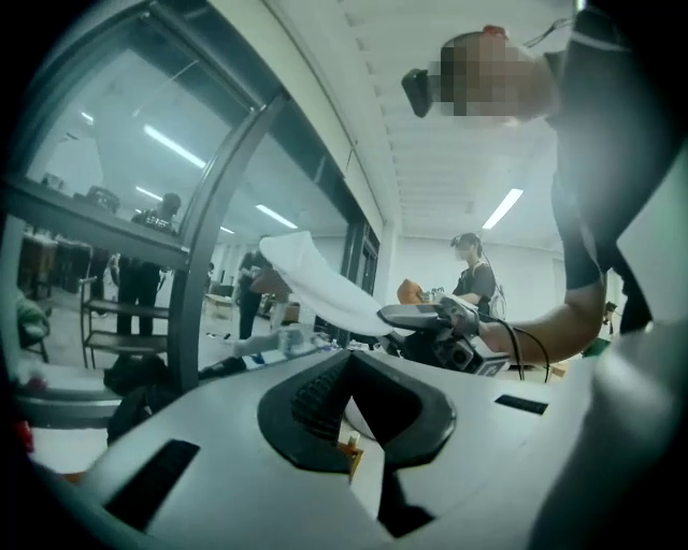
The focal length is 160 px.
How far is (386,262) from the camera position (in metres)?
2.913

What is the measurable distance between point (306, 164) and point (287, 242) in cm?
141.2

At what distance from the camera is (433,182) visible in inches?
83.79

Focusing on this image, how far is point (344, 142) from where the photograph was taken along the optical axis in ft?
4.201

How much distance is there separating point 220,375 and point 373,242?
2.582m

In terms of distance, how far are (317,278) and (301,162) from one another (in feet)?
4.819

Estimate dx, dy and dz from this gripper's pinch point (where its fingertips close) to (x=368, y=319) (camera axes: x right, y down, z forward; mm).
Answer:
(16, 1, 81)

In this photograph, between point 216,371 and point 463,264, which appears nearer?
point 216,371

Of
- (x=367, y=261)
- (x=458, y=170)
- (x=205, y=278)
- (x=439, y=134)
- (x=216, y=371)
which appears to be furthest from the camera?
(x=367, y=261)

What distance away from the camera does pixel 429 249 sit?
3577 millimetres

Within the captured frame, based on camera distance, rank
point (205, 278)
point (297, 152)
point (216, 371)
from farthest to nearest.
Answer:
1. point (297, 152)
2. point (216, 371)
3. point (205, 278)

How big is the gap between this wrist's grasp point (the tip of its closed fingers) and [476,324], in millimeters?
203

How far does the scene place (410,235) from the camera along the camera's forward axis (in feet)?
12.484

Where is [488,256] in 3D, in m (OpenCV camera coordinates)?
(3.226, -0.420, 3.041)

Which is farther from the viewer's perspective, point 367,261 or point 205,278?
point 367,261

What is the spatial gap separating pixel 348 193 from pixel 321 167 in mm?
434

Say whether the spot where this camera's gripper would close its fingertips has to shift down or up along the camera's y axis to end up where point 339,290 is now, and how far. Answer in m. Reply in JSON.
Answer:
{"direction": "up", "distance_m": 0.033}

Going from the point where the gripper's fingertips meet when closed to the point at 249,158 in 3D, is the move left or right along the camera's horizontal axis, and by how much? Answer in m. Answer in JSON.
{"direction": "left", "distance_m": 0.450}

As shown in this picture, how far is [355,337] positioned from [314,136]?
2.304m

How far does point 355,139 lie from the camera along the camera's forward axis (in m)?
1.379

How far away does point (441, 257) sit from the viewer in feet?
11.286

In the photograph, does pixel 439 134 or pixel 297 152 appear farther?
pixel 439 134

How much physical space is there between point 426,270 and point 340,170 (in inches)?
118.12

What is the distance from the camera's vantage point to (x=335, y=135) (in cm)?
112.8

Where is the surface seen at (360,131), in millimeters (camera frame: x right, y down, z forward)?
(124, -1408, 1291)

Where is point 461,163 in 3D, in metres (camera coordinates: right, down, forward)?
(1.494, -1.459, 1.632)

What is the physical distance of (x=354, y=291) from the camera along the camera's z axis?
0.711 ft
